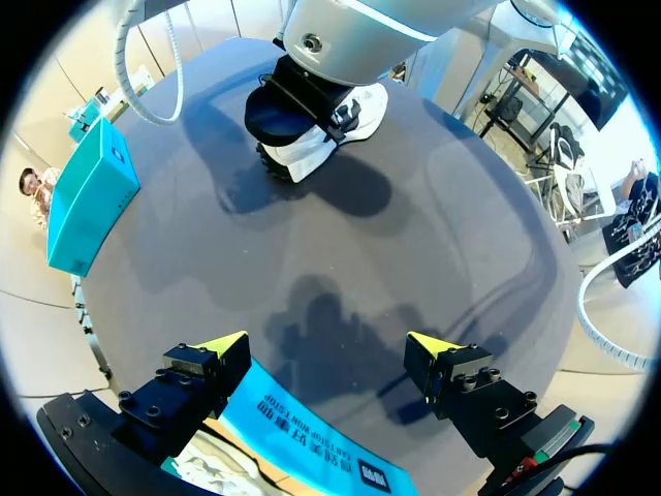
At what distance from the camera does the point at column 175, row 247 appear? Roughly 12.1 inches
Calculate the distance from the point at column 175, row 247 to the point at column 490, row 308. Roughly 21.3 inches
Figure out the depth difference between the point at column 349, row 133 and the closer point at column 385, row 413 Roughly 3.5 inches
What is the distance between the camera and the point at column 205, row 339? Roughly 10.6 inches
depth of the point at column 331, row 214 Roughly 12.6 inches
Using depth, how far is the point at column 426, row 314 from the point at column 331, row 214? Roughly 8.0 inches
